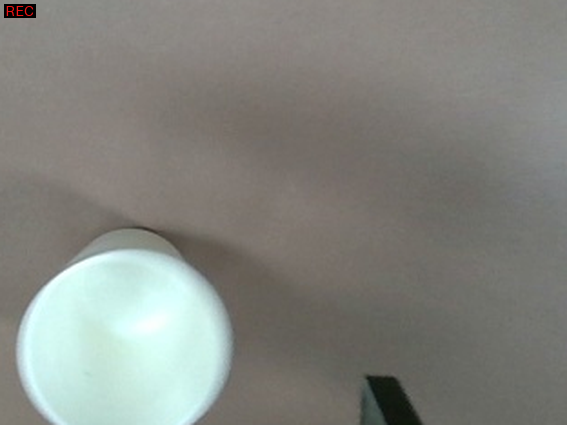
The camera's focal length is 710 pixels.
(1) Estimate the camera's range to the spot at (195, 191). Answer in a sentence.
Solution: The camera is separated from the spot at (195, 191) by 339mm.
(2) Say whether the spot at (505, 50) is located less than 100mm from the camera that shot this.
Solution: No
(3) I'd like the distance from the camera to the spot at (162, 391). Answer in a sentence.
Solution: The picture puts the spot at (162, 391) at a depth of 276mm.
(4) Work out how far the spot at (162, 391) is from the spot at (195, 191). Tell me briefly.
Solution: Straight-line distance, the spot at (162, 391) to the spot at (195, 191): 101mm.
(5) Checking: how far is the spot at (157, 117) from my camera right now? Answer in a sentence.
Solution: From the viewpoint of this photo, the spot at (157, 117) is 327mm away.
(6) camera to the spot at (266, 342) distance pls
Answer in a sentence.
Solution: In camera coordinates, the spot at (266, 342) has a depth of 363mm.
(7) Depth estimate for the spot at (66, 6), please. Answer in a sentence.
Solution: Measured from the camera, the spot at (66, 6) is 309mm away.
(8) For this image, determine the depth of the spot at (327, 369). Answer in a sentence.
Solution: The distance between the lens and the spot at (327, 369) is 371mm.
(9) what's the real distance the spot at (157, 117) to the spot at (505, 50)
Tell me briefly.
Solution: Straight-line distance, the spot at (157, 117) to the spot at (505, 50): 166mm.
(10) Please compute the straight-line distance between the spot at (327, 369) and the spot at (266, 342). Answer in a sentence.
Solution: distance from the spot at (327, 369) to the spot at (266, 342) is roughly 35mm
